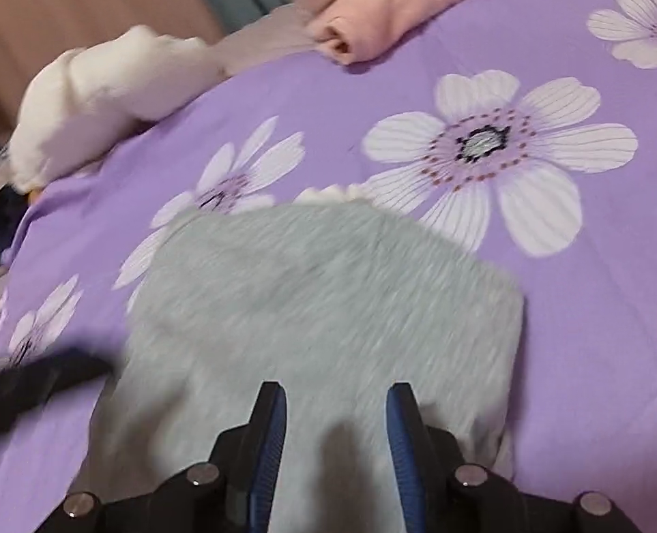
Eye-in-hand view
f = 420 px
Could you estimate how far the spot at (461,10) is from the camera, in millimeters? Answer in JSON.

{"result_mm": 425}

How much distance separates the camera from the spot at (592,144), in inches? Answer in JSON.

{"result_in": 9.6}

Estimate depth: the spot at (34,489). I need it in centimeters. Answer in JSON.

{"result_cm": 24.9}

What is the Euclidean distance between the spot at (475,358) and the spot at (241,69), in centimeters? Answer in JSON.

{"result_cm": 64.0}

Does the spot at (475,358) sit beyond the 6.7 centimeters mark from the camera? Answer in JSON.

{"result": true}

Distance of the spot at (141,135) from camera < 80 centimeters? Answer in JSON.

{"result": true}

